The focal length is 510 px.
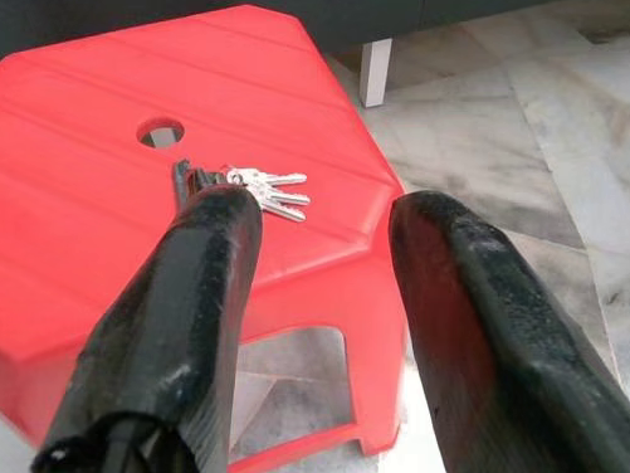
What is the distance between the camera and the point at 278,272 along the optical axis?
284mm

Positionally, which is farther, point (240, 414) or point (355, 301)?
point (240, 414)

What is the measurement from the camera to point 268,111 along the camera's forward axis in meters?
0.345

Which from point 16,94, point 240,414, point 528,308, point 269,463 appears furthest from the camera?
point 240,414

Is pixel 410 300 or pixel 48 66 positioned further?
pixel 48 66

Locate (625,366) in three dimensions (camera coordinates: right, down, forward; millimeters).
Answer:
(426, 178, 712)

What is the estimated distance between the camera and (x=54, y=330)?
0.853 feet

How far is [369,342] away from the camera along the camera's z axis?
383 mm

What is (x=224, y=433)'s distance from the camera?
6.7 cm

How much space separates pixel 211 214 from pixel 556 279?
0.812 metres

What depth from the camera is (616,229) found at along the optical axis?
841 millimetres

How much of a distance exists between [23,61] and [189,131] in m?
0.157

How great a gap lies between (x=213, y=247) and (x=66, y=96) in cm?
34.4

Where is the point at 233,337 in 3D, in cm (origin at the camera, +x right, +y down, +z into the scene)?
(-1.1, 1.4, 7.0)

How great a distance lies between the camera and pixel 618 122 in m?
0.971

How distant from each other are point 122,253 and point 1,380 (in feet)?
0.294

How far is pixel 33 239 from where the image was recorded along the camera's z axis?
0.945 feet

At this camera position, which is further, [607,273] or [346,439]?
[607,273]

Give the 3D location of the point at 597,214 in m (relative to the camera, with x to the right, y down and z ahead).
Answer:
(0.474, -0.038, 0.856)

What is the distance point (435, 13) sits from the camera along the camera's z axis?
756 millimetres

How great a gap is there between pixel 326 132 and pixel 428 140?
0.650 m

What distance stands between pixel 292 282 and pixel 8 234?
16.8 centimetres

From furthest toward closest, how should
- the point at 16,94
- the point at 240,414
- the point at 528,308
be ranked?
1. the point at 240,414
2. the point at 16,94
3. the point at 528,308
